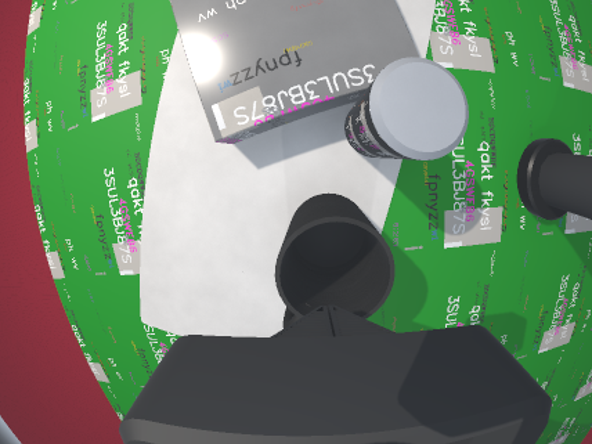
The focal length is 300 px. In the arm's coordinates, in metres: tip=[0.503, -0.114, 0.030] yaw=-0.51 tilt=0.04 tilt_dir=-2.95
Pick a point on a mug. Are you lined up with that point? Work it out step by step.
Mug: pixel (332, 260)
Where the gripper would land: (322, 245)
Offset right in the image ≈ 0.010 m
Offset up in the image ≈ -0.015 m
Image right, in the arm's axes = (cos(yaw), sin(yaw)) = (cos(-0.51), sin(-0.51)) = (0.873, -0.488)
Image up, in the arm's axes = (-sin(yaw), cos(yaw)) = (0.488, 0.873)
Move = offset right × image right + offset up × image up = 0.010 × (0.873, -0.488) + (-0.015) × (0.488, 0.873) = (0.001, -0.018) m
New position = tip + move = (0.503, -0.114) + (0.001, -0.018) = (0.504, -0.132) m
Length of the move = √(0.001² + (-0.018)²) = 0.018 m
Lined up (within 0.02 m)? 0.018 < 0.02, so yes
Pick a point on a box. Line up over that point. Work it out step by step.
Box: pixel (287, 32)
Where the gripper would land: (322, 245)
Offset right in the image ≈ -0.025 m
Offset up in the image ≈ 0.181 m
Image right, in the arm's axes = (cos(yaw), sin(yaw)) = (cos(-0.51), sin(-0.51)) = (0.873, -0.488)
Image up, in the arm's axes = (-sin(yaw), cos(yaw)) = (0.488, 0.873)
Move = offset right × image right + offset up × image up = -0.025 × (0.873, -0.488) + 0.181 × (0.488, 0.873) = (0.067, 0.170) m
New position = tip + move = (0.503, -0.114) + (0.067, 0.170) = (0.570, 0.056) m
Length of the move = √(0.067² + 0.170²) = 0.183 m
Lined up before moving (within 0.02 m)? 0.183 ≥ 0.02, so no
